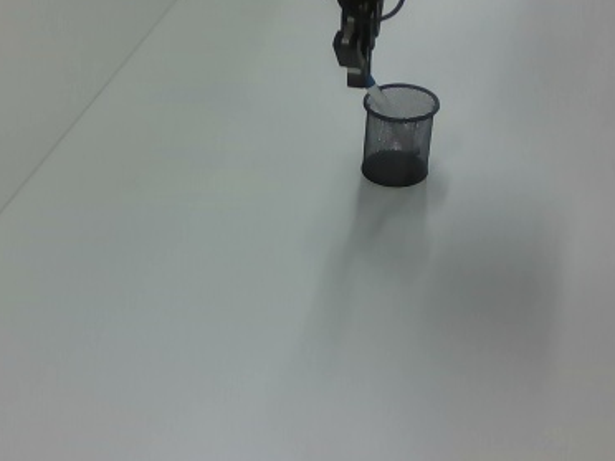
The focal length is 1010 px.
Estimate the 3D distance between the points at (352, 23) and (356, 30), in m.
0.011
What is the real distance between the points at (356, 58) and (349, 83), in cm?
6.6
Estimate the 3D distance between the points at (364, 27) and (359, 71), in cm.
6.2
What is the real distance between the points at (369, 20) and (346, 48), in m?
0.047
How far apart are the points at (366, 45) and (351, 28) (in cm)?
4.5
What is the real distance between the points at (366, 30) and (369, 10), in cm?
2.3
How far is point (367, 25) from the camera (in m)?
1.144
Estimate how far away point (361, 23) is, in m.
1.126
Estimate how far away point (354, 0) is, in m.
1.110
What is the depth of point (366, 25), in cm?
114.4
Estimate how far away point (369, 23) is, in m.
1.141
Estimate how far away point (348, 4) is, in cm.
111.6
